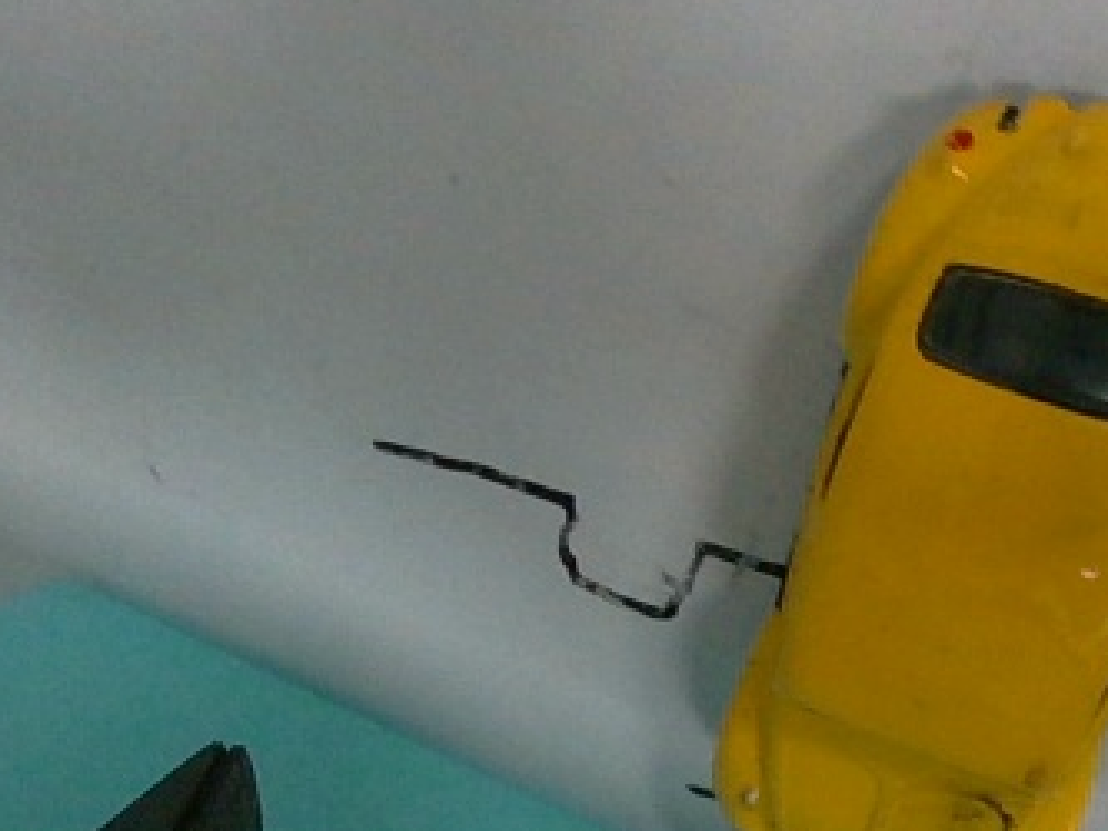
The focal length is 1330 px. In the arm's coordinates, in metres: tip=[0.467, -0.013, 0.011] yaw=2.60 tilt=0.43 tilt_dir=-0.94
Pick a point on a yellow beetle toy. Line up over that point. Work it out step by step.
Yellow beetle toy: at (1019, 523)
Going straight down, the gripper lands at: (891, 555)
Error right in the picture: about 0.013 m
Error up in the picture: about 0.006 m
Picture right, in the arm's axes = (cos(yaw), sin(yaw)) = (cos(2.60), sin(2.60)) = (-0.857, 0.516)
Picture up, in the arm's axes = (-sin(yaw), cos(yaw)) = (-0.516, -0.857)
Move = error right * picture right + error up * picture up = 0.013 * (-0.857, 0.516) + 0.006 * (-0.516, -0.857) = (-0.014, 0.002) m
Goal = tip + move = (0.467, -0.013) + (-0.014, 0.002) = (0.453, -0.011) m
Length of the move = sqrt((-0.014)^2 + 0.002^2) = 0.014 m
Already lined up (within 0.02 m)? 0.014 < 0.02, so yes
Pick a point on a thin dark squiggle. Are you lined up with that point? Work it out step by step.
Thin dark squiggle: at (557, 530)
Going straight down, the gripper lands at: (891, 555)
Error right in the picture: about -0.055 m
Error up in the picture: about -0.021 m
Picture right, in the arm's axes = (cos(yaw), sin(yaw)) = (cos(2.60), sin(2.60)) = (-0.857, 0.516)
Picture up, in the arm's axes = (-sin(yaw), cos(yaw)) = (-0.516, -0.857)
Move = error right * picture right + error up * picture up = -0.055 * (-0.857, 0.516) + (-0.021) * (-0.516, -0.857) = (0.058, -0.010) m
Goal = tip + move = (0.467, -0.013) + (0.058, -0.010) = (0.525, -0.023) m
Length of the move = sqrt(0.058^2 + (-0.010)^2) = 0.059 m
Lined up (within 0.02 m)? 0.059 >= 0.02, so no
